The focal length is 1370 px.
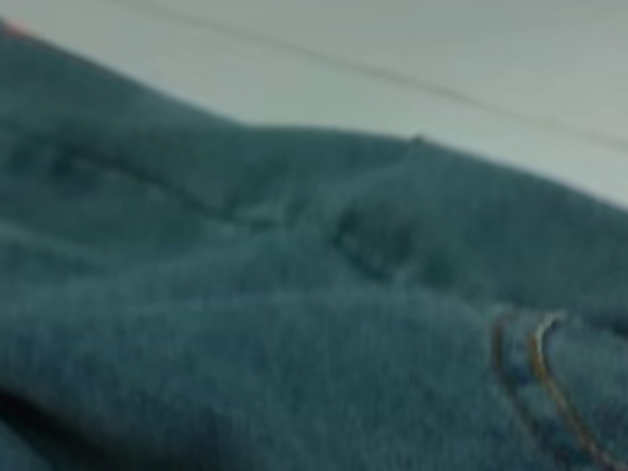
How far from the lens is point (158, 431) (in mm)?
306

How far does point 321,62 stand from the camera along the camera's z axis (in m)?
0.576

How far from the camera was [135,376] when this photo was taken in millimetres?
315

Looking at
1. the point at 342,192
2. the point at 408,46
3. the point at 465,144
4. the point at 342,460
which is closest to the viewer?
the point at 342,460

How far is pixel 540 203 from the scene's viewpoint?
15.18 inches

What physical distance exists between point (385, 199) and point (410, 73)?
180 mm

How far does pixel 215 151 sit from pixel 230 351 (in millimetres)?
122

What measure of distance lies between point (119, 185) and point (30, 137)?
0.044 meters

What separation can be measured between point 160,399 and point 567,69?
0.315 m

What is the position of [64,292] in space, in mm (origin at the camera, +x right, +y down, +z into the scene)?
(-64, 14, 351)

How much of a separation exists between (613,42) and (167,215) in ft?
0.880

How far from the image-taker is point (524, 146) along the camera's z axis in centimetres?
49.7

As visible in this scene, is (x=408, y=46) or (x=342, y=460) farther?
(x=408, y=46)

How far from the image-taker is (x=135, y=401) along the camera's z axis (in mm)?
310

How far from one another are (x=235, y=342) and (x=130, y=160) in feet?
0.423

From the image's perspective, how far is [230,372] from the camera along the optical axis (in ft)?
1.039

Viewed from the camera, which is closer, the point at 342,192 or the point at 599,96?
the point at 342,192

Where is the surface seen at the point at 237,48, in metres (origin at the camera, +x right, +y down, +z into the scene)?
(-0.033, -0.080, 0.589)

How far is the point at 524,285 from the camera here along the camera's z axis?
1.189 ft

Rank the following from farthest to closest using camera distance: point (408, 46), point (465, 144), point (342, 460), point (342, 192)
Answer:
1. point (408, 46)
2. point (465, 144)
3. point (342, 192)
4. point (342, 460)

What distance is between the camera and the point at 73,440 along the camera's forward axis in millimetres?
315

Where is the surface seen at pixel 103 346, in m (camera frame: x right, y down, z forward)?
(-0.049, 0.026, 0.323)
